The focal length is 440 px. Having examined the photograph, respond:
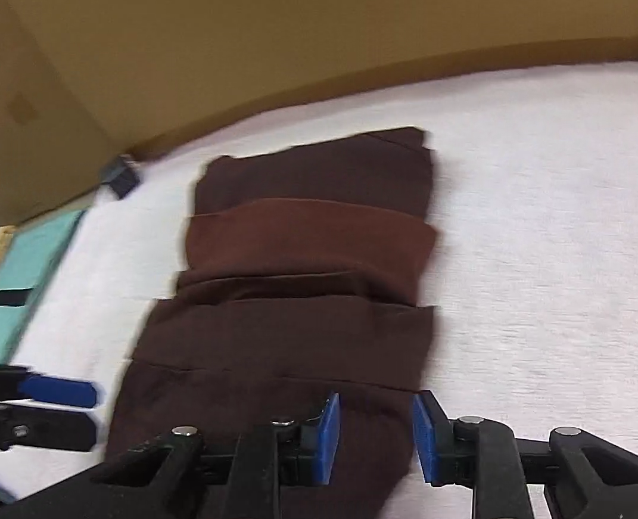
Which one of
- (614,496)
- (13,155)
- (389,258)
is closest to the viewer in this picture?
(614,496)

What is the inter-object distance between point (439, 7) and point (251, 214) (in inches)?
9.88

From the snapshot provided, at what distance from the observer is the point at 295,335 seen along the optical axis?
9.78 inches

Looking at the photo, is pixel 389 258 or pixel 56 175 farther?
pixel 56 175

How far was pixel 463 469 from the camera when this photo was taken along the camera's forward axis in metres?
0.084

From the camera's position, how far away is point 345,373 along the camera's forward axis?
8.73 inches

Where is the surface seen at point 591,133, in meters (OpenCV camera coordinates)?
(0.201, -0.102, 0.279)

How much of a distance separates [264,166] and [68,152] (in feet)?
1.586

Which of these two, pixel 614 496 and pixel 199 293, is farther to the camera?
pixel 199 293

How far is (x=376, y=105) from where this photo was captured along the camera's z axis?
16.51 inches

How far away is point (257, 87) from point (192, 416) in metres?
0.355

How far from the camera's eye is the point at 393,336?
0.748ft

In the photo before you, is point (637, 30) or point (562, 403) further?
point (637, 30)

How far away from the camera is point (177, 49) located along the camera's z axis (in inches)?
17.45

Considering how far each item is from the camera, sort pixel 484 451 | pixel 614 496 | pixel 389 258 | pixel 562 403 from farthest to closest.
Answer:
pixel 389 258 > pixel 562 403 > pixel 484 451 > pixel 614 496

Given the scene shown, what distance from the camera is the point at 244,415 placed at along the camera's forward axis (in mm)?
232

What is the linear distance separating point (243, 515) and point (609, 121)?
0.355 meters

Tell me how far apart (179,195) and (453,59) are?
336 mm

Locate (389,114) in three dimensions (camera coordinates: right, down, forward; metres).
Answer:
(0.063, -0.138, 0.400)

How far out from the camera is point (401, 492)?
0.186 metres

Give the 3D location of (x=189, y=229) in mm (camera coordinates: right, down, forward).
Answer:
(-108, -27, 357)

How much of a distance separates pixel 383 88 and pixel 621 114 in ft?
0.764

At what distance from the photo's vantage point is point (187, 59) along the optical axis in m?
0.453
